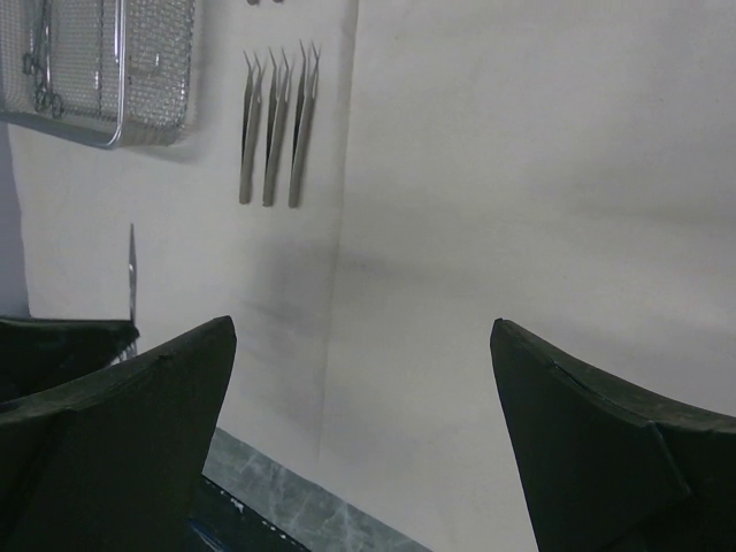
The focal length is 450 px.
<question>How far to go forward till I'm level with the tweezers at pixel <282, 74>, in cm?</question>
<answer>25.7</answer>
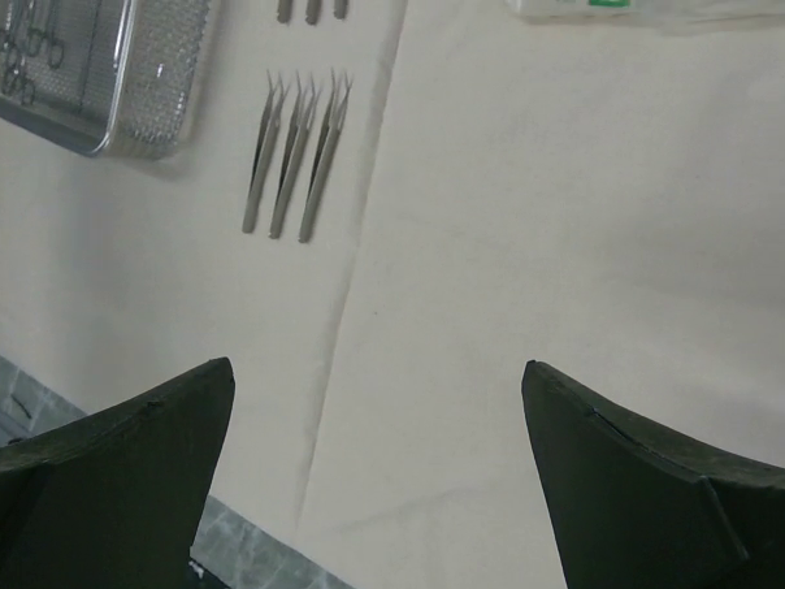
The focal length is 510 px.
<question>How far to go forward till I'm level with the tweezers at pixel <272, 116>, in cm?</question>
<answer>26.7</answer>
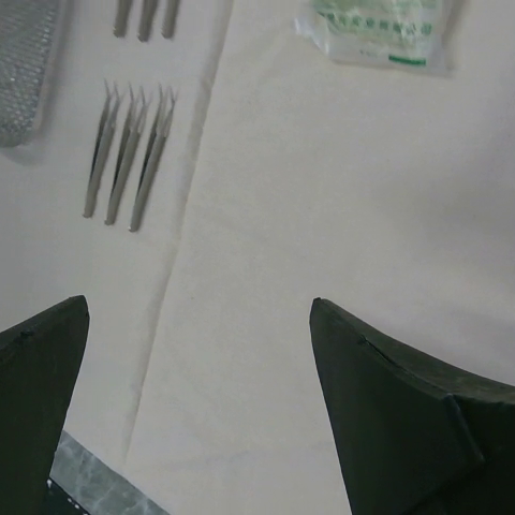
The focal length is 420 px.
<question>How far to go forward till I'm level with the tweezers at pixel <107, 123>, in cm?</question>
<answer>23.6</answer>
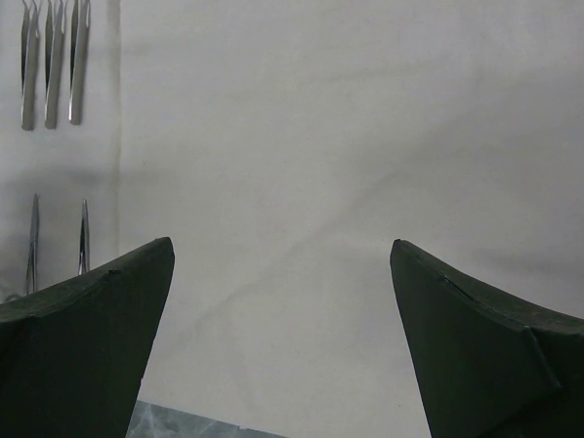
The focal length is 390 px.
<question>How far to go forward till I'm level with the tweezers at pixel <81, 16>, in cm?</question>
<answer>24.1</answer>
